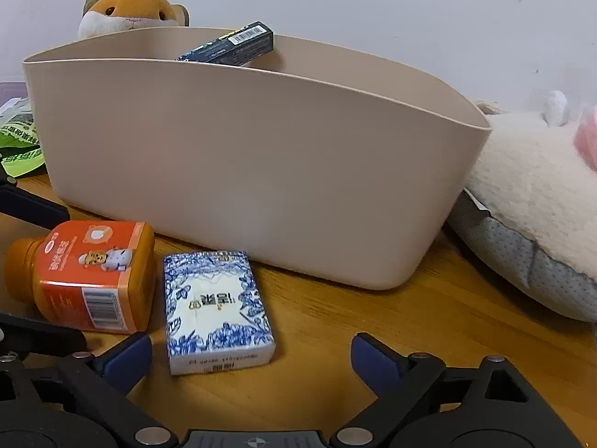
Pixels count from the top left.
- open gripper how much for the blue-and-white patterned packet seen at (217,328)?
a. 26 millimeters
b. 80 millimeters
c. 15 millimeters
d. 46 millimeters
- d
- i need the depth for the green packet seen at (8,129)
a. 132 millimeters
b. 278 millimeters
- b
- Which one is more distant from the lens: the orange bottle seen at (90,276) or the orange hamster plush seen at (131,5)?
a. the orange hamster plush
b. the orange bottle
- a
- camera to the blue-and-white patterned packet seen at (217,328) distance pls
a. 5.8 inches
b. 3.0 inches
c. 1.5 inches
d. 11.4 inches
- a
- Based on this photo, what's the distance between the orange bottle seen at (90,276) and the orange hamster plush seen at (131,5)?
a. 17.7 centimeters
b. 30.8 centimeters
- b
